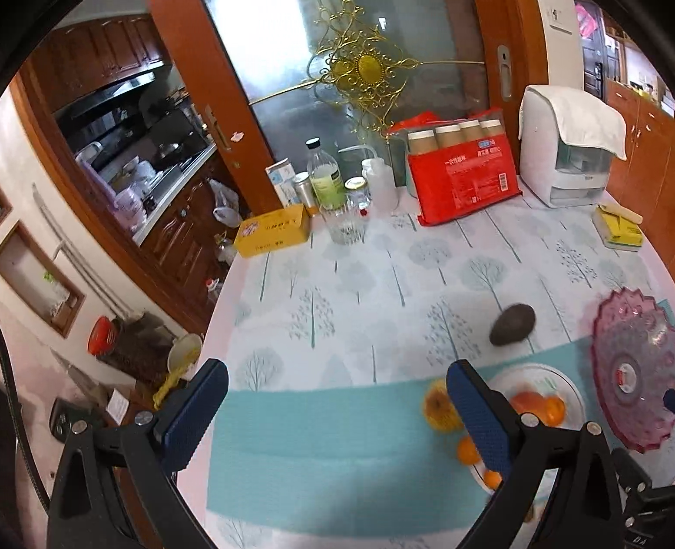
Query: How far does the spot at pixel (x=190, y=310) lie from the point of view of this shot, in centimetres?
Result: 126.6
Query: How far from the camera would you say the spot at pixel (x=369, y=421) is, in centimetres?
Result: 33.7
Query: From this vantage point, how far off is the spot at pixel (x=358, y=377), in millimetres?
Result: 386
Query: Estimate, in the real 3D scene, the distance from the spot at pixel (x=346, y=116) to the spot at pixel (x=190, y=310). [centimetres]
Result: 121.0
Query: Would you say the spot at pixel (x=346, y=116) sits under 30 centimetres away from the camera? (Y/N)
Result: N
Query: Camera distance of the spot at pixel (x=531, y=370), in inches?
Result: 12.2
